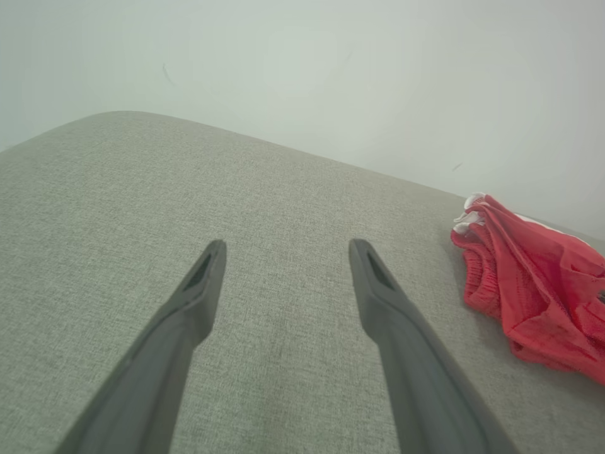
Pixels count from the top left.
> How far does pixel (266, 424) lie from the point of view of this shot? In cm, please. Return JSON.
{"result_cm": 15.2}
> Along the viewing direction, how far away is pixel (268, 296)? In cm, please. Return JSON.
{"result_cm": 20.8}
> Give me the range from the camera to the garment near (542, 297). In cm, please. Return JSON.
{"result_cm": 20.8}
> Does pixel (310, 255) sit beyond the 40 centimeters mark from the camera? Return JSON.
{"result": false}
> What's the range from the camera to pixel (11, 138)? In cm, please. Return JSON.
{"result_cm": 65.2}
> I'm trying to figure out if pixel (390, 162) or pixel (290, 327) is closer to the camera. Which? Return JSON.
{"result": "pixel (290, 327)"}
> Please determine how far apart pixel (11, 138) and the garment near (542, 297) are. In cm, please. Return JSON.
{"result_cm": 99.0}
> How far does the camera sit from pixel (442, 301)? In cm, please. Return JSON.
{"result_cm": 24.7}
